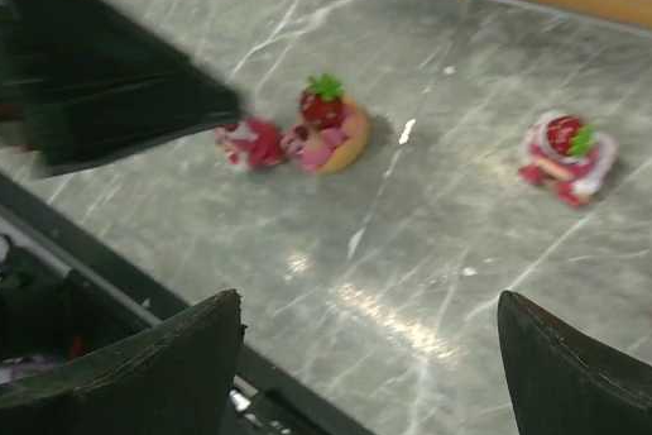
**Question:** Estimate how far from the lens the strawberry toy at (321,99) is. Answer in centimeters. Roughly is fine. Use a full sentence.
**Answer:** In camera coordinates, the strawberry toy at (321,99) has a depth of 33 cm.

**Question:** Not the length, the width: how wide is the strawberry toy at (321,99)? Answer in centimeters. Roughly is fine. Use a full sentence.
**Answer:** The real width of the strawberry toy at (321,99) is roughly 3 cm.

